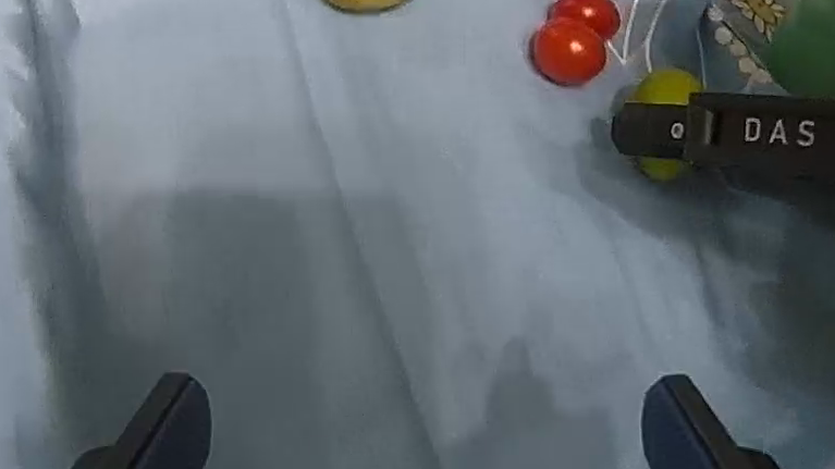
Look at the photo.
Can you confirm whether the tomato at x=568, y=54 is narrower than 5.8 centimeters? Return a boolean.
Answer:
True
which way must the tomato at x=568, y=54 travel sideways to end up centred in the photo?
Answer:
Left
